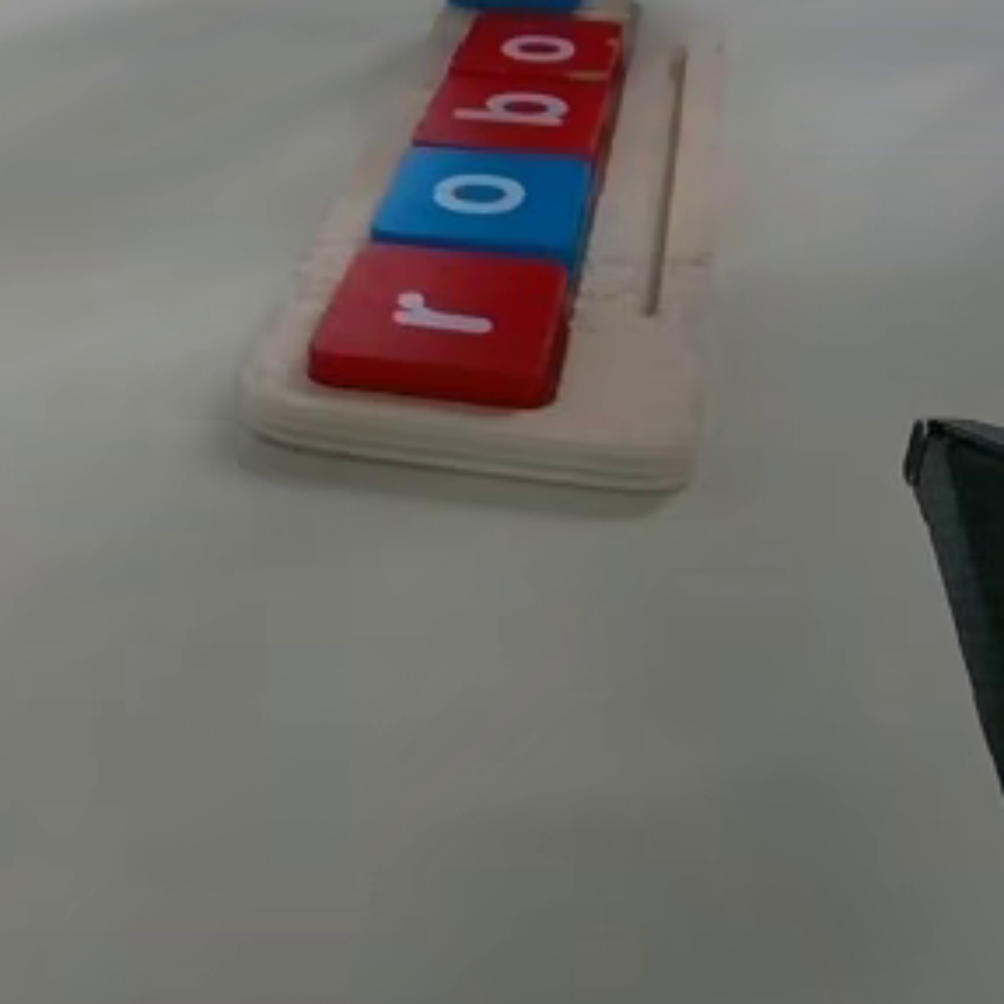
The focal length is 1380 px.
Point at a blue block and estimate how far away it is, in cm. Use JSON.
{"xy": [456, 197], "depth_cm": 21.9}
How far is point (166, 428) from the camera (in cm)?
19.1
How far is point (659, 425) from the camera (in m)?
0.175
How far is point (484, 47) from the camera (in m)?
0.272
